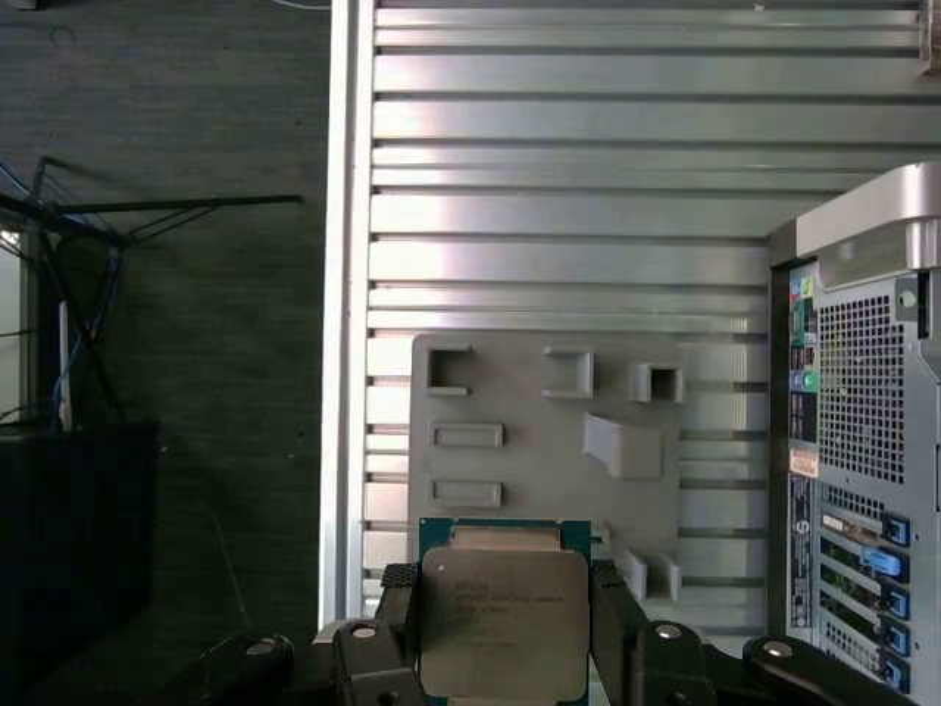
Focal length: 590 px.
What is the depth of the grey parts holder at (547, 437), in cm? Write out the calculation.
Physical size ≈ 21.6 cm
Edges: (409, 445), (676, 455)
Size in pixels = √((676 - 409)² + (455 - 445)²) = 267 px
Depth = focal length × physical size / size in pixels = 590 × 21.6 / 267 = 47.7 cm
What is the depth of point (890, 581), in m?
0.339
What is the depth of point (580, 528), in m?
0.166
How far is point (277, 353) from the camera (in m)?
1.348
